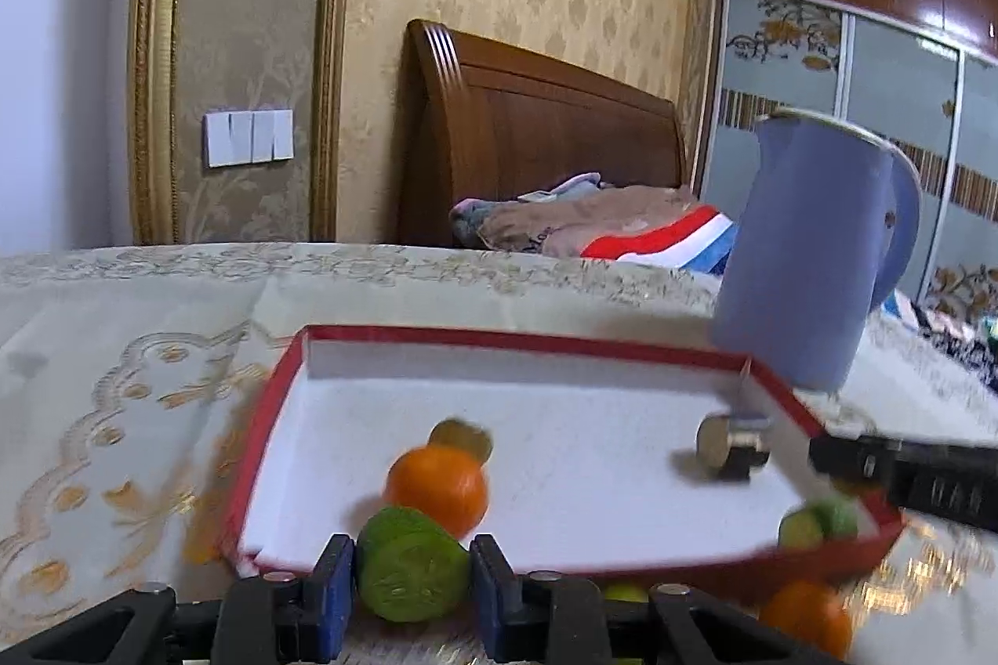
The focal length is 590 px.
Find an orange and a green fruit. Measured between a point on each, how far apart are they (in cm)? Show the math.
Orange: at (440, 482), depth ≈ 23.6 cm
Green fruit: at (802, 529), depth ≈ 22.9 cm
Offset in the image plane ≈ 17.5 cm
Depth offset = 23.6 - 22.9 = 0.7 cm
Straight-line distance = √(offset in the image plane² + depth offset²) = √(17.5² + 0.7²) = 17.5 cm
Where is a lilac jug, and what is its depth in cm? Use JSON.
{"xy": [811, 267], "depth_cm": 39.1}
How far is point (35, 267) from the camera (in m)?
0.539
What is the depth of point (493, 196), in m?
1.282
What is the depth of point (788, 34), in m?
2.428
